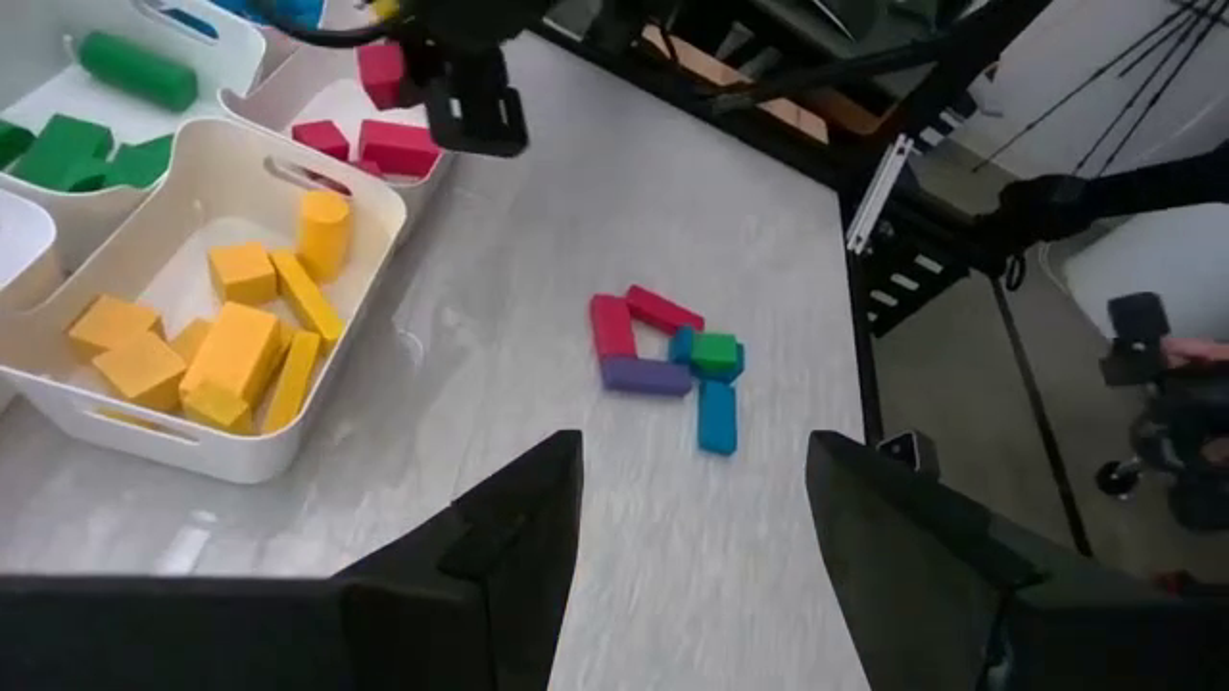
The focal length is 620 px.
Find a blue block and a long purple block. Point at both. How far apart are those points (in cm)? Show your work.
Blue block: at (719, 402), depth: about 52.4 cm
Long purple block: at (634, 375), depth: about 50.0 cm
Gap in the image plane: about 7.5 cm
Depth gap = 52.4 - 50.0 = 2.4 cm
Straight-line distance = sqrt(gap in the image plane^2 + depth gap^2) = sqrt(7.5^2 + 2.4^2) = 7.9 cm
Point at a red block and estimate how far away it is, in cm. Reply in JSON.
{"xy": [607, 306], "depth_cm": 52.6}
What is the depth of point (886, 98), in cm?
101.0
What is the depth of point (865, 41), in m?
1.019
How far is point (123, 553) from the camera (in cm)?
31.6
